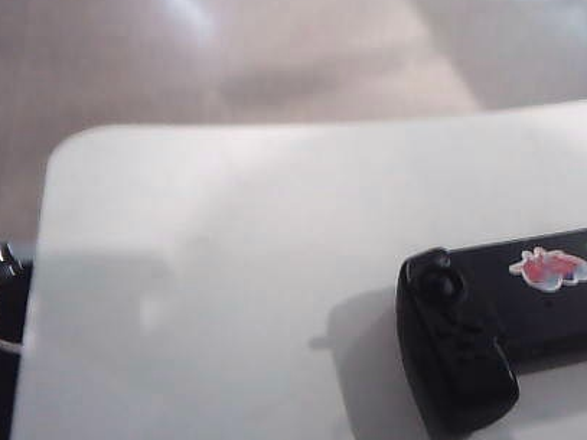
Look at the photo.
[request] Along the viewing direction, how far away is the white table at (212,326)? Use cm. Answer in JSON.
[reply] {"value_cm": 40.7}
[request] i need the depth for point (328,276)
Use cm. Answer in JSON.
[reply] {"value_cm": 43.6}
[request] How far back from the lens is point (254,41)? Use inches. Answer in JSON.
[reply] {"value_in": 79.9}
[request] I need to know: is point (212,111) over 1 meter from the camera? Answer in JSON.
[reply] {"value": true}
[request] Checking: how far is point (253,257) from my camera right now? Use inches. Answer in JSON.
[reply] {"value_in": 17.6}
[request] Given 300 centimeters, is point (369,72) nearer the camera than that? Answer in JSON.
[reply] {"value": true}
